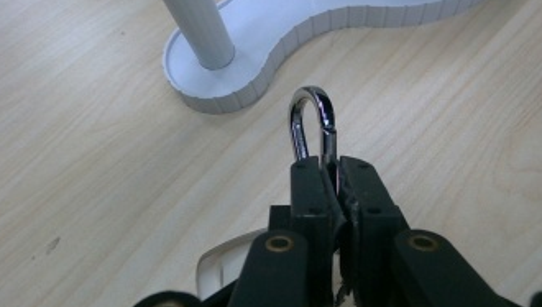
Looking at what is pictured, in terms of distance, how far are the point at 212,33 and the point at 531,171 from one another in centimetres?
16.1

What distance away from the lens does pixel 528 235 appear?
0.472 ft

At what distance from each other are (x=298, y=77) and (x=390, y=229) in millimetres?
131

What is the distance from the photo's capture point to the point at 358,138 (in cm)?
17.3

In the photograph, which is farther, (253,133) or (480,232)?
(253,133)

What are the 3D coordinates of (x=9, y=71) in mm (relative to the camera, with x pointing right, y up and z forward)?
(-162, 51, 233)

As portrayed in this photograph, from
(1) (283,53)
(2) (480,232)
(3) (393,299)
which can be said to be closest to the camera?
(3) (393,299)

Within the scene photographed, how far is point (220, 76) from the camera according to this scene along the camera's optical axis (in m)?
0.185

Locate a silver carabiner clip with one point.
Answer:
(311, 125)

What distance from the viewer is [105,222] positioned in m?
0.185

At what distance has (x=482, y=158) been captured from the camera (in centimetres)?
15.9

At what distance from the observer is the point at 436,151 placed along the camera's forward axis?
164 millimetres

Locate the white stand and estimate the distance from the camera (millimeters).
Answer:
(298, 20), 187 millimeters

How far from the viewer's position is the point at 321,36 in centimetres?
19.7

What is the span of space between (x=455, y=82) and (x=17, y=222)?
238 millimetres

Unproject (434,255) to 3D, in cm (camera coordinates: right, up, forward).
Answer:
(3.1, -1.9, 6.4)

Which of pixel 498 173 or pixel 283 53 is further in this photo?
pixel 283 53

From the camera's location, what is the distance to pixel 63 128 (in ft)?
0.689

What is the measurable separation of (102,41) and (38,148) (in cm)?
7.3
